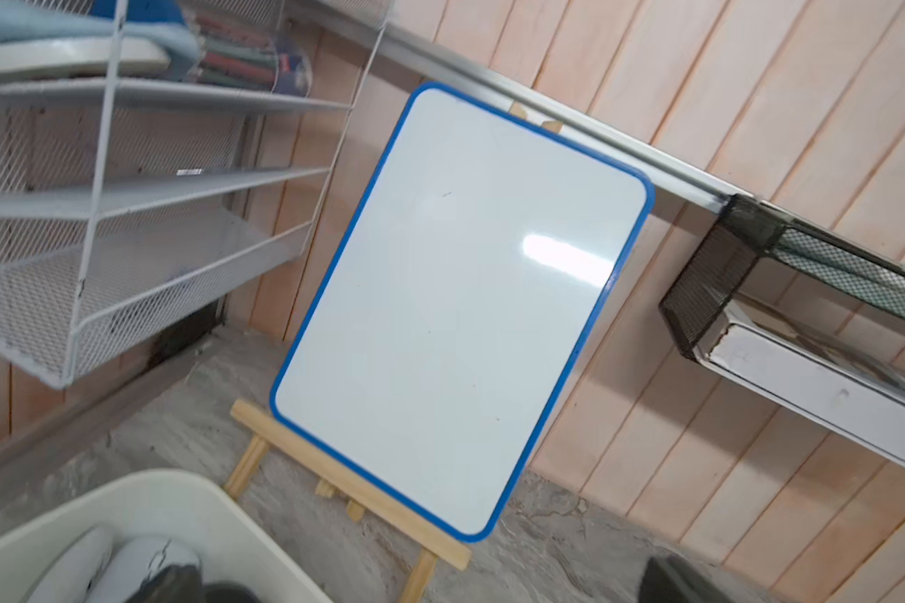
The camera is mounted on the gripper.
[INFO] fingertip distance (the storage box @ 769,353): 38 centimeters
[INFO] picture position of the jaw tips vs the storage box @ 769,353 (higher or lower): Lower
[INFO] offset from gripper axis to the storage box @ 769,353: Right 27 centimeters / down 10 centimeters
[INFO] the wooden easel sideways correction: Left 6 centimeters
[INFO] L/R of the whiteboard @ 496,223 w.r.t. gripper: Right
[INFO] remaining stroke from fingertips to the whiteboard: 29 centimeters
